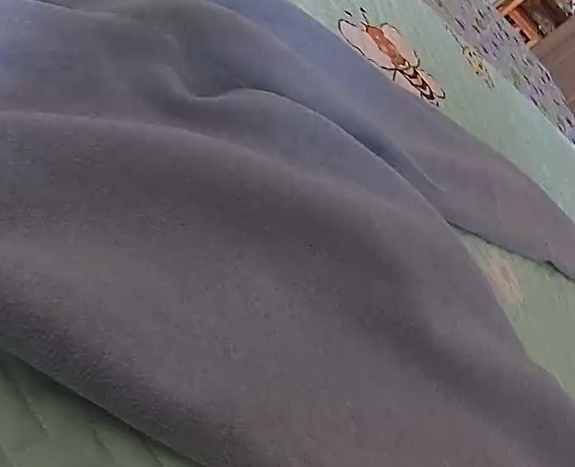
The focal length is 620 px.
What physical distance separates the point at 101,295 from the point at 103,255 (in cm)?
1.6

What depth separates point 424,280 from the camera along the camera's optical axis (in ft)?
0.957

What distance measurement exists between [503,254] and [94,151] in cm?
39.0

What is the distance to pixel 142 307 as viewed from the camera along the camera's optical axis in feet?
0.607

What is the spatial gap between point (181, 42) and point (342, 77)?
0.532 ft

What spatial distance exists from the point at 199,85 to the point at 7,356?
0.163 m

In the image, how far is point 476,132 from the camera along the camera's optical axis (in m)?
0.676

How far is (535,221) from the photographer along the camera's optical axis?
1.883 ft

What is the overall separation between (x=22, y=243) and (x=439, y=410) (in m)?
0.199

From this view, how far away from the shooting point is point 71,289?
0.167 meters

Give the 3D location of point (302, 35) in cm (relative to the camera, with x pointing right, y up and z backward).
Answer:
(1.0, 13.2, -39.8)

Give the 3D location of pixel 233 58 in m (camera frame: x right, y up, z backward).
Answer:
(-0.026, 0.088, -0.302)

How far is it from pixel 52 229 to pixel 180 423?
0.070 meters

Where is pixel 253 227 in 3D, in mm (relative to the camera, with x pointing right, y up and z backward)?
(-13, 2, -236)

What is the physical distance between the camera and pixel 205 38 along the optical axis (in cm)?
29.2

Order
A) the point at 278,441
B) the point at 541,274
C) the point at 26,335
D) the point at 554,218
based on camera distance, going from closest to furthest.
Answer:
the point at 26,335, the point at 278,441, the point at 541,274, the point at 554,218

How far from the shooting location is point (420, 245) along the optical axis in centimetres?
29.6

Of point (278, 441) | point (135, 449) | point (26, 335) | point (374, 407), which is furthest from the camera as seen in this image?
point (374, 407)

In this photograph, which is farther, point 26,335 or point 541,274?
point 541,274

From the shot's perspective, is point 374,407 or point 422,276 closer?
point 374,407

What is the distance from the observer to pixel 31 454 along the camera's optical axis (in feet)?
0.490

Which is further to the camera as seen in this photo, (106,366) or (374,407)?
(374,407)

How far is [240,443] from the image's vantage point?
18.8 centimetres
